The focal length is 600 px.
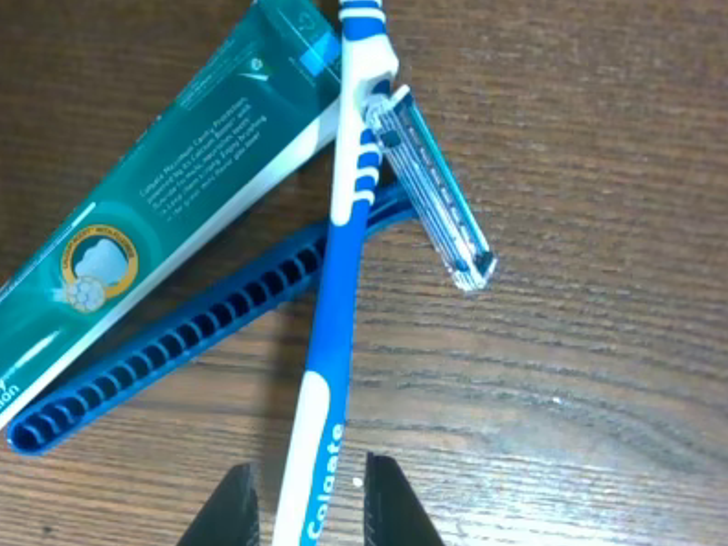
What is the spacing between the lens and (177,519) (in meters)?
0.143

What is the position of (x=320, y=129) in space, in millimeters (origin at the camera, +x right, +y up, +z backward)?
(-10, 31, -129)

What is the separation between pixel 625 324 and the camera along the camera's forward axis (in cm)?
14.7

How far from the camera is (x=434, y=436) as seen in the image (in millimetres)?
145

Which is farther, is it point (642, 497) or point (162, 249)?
point (642, 497)

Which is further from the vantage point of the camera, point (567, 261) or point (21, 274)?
point (567, 261)

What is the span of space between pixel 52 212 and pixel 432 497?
0.114 metres

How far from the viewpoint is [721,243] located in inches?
5.81

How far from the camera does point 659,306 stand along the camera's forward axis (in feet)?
0.483

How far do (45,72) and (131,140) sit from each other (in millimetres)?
26

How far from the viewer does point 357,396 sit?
14.3 centimetres

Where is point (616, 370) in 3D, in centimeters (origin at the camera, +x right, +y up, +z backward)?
(5.8, -2.3, -14.7)

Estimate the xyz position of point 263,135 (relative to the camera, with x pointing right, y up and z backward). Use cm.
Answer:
(-2.1, 2.9, -12.5)

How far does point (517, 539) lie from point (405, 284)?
68 millimetres

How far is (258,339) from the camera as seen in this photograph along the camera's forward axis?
0.140m

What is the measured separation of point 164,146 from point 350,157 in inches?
1.51

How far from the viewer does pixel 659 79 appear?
14.4cm

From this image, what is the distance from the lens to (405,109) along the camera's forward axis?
121 mm

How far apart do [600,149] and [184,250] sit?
97mm

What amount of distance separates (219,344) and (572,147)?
3.68 inches

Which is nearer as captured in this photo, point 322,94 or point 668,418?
point 322,94
